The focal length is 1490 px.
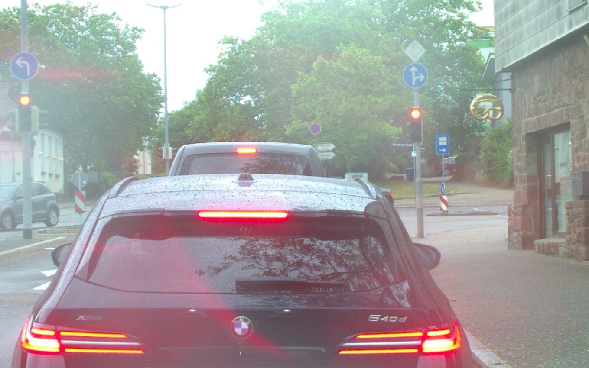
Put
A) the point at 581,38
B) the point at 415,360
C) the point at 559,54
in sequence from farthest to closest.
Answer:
the point at 559,54 → the point at 581,38 → the point at 415,360

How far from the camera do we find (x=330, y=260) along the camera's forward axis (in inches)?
210

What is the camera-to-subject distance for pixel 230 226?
18.5 feet

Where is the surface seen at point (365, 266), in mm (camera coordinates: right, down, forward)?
(258, 300, 5400)

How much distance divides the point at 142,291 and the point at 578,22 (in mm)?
17258

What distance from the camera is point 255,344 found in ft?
17.4

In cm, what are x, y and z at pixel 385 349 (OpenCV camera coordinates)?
(33, 59, 535)

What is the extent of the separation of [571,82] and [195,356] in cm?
1885

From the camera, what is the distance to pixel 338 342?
5297mm

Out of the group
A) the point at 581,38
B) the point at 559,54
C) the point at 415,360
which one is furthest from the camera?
the point at 559,54

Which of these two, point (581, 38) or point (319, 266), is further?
point (581, 38)

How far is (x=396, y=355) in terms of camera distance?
17.5 ft

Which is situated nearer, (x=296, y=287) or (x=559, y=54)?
(x=296, y=287)

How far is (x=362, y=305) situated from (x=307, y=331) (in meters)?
0.22

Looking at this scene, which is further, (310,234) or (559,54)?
(559,54)

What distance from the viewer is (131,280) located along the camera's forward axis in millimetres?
5294

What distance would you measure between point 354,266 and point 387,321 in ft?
0.80

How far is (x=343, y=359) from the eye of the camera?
5.30m

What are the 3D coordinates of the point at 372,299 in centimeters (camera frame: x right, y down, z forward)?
(28, 41, 529)

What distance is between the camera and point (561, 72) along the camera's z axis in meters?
24.0

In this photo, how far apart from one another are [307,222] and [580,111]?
18102 mm

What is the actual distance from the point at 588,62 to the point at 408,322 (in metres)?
17.4

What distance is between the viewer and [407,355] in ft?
17.4
